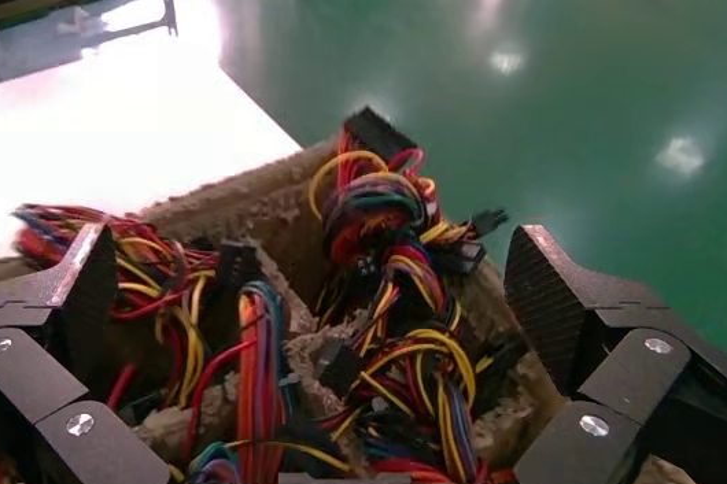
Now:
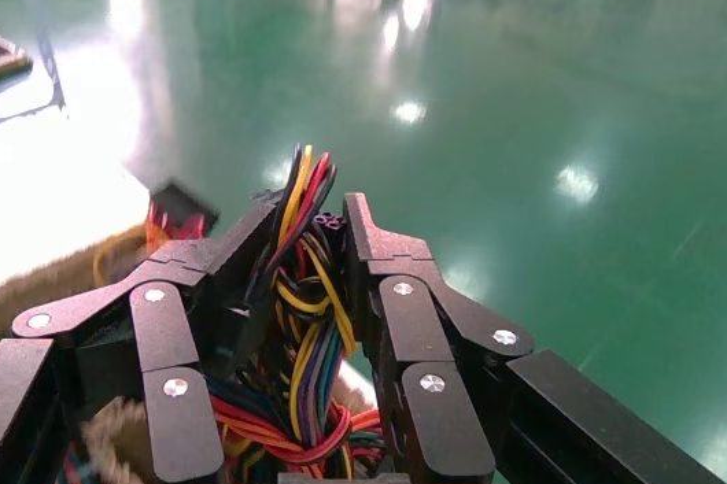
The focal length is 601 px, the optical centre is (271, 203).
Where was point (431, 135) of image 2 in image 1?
[529, 85]
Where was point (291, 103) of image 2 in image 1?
[392, 41]
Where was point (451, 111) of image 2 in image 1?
[555, 63]
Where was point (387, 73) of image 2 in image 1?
[491, 16]
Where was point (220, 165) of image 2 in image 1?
[314, 98]
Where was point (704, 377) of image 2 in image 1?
out of view
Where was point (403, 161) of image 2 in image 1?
[505, 112]
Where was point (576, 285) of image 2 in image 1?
[678, 261]
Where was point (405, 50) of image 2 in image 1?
out of view
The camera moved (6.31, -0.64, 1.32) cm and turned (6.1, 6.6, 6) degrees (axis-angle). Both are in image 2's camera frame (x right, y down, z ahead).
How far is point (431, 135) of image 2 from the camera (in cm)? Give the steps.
Match in image 1: (529, 85)
Lens distortion: small
With the camera's turn undone = (529, 85) rotated by (-6.1, -6.6, -6) degrees = (438, 132)
Parallax in x = 438 - 431 = 7 px, too small to triangulate
Estimated depth ≈ 220.4 cm
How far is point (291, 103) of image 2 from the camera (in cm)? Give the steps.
Match in image 1: (392, 41)
Lens distortion: small
With the camera's turn undone = (392, 41) rotated by (-6.1, -6.6, -6) degrees = (306, 102)
Parallax in x = 306 - 291 = 15 px
Pixels from centre = 306 - 271 = 35 px
Depth = (focal length × move right - pixels from centre × move ahead) / parallax = (601 × 6.31 - 35 × 1.32) / 15 = (3792.31 - 46.2) / 15 = 3746.11 / 15 = 249.7 cm
